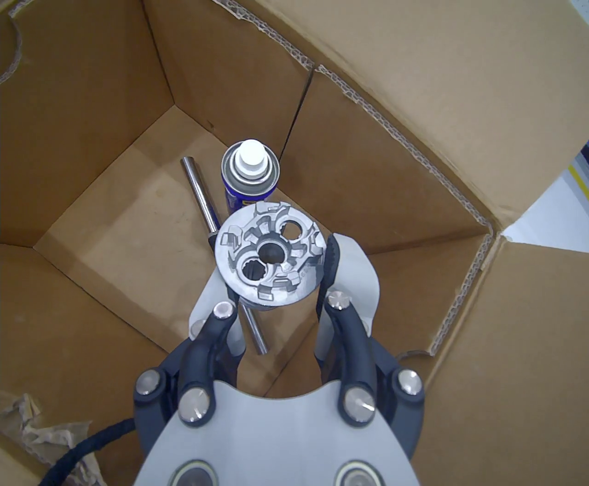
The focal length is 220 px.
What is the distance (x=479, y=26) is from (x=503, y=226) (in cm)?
11.1

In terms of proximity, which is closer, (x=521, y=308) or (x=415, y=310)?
(x=521, y=308)

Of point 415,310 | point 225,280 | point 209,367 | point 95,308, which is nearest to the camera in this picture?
point 209,367

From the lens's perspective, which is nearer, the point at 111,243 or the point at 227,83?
the point at 227,83

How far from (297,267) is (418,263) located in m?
0.12

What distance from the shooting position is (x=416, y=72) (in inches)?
4.21

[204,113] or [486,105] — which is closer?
[486,105]

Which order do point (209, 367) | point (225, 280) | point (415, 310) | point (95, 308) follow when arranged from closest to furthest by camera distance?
point (209, 367) → point (225, 280) → point (415, 310) → point (95, 308)

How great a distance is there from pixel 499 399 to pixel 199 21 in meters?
0.26

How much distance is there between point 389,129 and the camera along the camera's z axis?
0.12 metres

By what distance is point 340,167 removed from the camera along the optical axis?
0.17 m

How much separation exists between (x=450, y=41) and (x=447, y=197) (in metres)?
0.08

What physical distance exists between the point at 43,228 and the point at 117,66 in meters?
0.17

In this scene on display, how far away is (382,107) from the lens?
0.374ft

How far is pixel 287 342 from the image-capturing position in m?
0.24

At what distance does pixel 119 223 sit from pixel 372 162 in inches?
9.67

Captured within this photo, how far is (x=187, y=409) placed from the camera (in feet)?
0.18

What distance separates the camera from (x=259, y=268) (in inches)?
4.17

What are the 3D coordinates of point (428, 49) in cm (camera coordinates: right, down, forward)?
(7.3, -10.2, 10.3)

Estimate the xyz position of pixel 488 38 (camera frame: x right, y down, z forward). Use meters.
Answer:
(0.106, -0.110, 0.098)

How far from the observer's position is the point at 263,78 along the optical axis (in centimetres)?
14.2

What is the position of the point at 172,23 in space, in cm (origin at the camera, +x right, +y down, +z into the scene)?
(-8.0, -15.8, 14.1)

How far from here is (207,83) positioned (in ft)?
0.59
